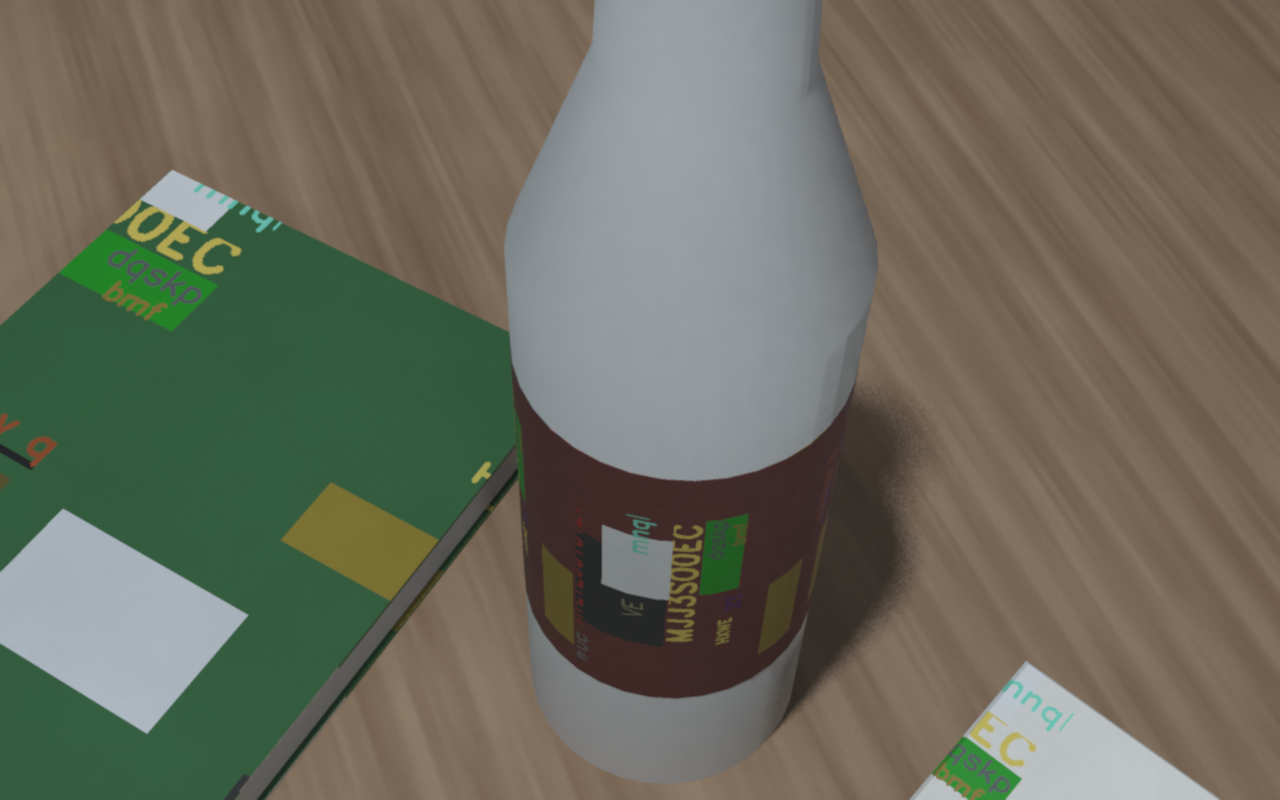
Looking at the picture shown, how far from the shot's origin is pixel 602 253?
23.6 centimetres

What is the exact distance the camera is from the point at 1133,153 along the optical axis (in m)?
0.476

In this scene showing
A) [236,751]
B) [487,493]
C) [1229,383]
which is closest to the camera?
[236,751]

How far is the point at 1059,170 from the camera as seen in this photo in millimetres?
471

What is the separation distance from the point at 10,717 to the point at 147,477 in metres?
0.064

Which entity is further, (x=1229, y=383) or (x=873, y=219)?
(x=873, y=219)

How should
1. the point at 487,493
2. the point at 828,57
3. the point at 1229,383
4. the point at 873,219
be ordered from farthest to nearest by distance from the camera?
the point at 828,57, the point at 873,219, the point at 1229,383, the point at 487,493

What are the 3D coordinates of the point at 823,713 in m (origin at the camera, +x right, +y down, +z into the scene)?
(0.041, 0.070, 0.364)

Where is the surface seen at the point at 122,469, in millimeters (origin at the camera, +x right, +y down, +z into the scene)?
(-121, 16, 382)

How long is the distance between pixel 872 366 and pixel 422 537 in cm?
12.9

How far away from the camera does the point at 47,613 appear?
1.176 ft

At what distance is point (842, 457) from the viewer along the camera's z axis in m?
0.407

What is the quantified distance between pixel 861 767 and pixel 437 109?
0.767 feet

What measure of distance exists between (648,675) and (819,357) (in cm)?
9.3

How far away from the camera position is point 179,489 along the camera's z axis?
1.244 feet

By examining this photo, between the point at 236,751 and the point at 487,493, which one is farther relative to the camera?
the point at 487,493

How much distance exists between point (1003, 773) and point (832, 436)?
0.069 m

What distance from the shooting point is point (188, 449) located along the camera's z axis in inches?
15.20

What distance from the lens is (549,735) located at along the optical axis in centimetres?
35.9

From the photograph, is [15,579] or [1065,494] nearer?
[15,579]

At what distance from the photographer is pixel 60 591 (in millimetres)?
362

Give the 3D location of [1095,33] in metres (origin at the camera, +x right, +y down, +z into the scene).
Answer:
(0.142, -0.114, 0.509)
